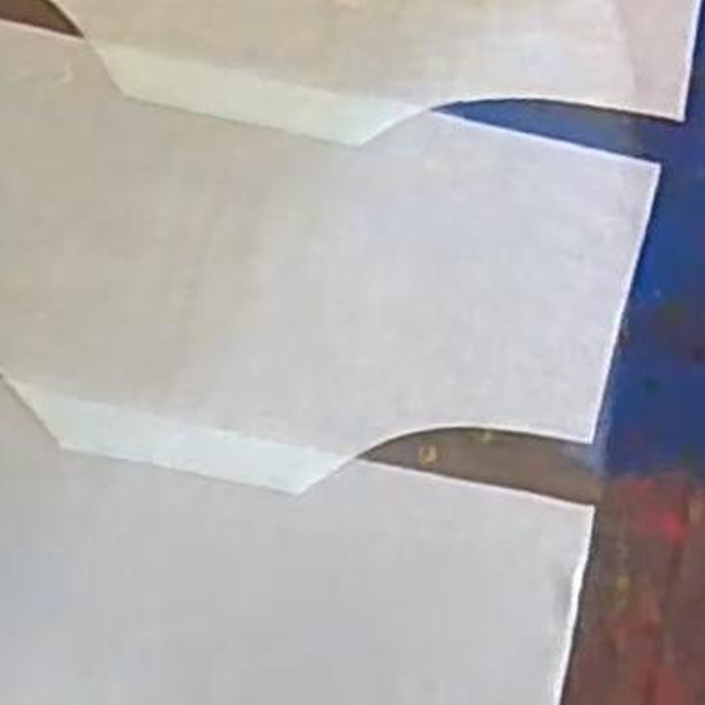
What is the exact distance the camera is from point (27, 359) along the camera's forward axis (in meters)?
0.43

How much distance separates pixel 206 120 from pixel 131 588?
159 millimetres

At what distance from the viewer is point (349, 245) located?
1.454ft

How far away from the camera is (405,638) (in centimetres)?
44.7

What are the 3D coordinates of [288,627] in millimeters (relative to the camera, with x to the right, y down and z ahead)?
(-22, 92, 442)

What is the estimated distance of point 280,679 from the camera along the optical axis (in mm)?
442

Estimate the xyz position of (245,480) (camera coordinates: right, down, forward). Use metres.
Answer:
(-0.036, 0.042, 0.437)

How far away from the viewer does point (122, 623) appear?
436 millimetres

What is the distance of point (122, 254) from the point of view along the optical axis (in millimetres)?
434

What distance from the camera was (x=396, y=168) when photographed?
1.451ft

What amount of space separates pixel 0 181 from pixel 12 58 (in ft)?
0.14

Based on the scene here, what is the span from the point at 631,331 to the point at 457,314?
6.2 centimetres

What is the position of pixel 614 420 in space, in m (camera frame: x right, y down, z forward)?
(0.091, 0.023, 0.452)

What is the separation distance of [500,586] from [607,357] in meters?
0.09

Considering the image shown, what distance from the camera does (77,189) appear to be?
1.416ft

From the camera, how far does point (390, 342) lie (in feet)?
1.46

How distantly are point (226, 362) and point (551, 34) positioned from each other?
0.532 ft

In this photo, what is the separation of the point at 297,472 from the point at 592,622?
11.5cm
